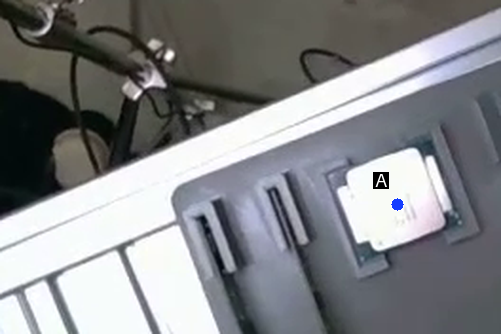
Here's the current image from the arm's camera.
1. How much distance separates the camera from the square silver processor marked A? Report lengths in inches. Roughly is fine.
14 inches
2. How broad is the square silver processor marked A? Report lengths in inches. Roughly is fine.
2 inches
